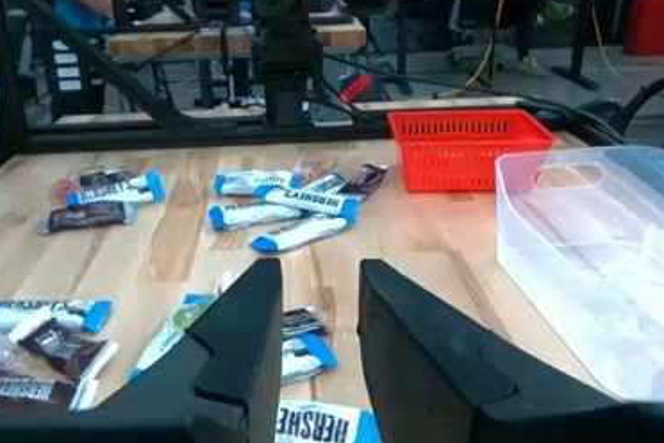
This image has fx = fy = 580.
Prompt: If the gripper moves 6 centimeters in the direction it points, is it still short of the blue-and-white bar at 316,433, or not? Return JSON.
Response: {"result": true}

